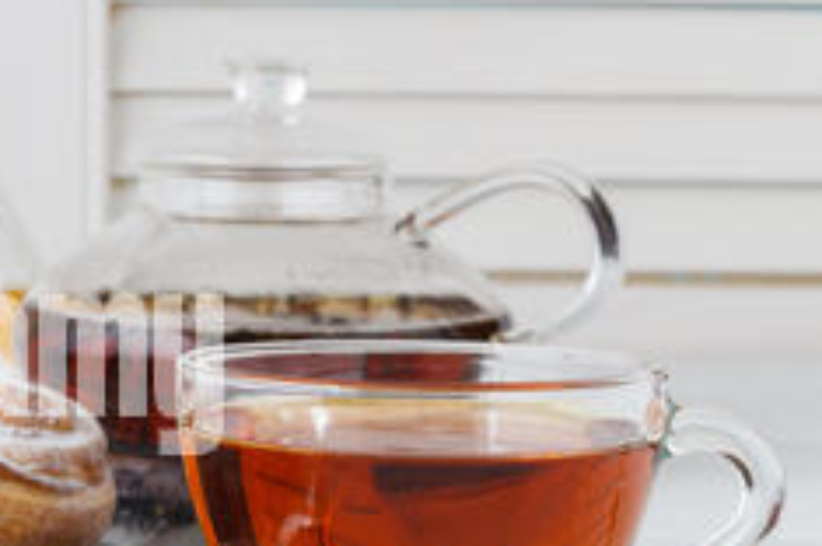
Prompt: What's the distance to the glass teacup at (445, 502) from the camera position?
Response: 71.7 cm

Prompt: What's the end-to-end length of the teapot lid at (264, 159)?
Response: 6.9 cm

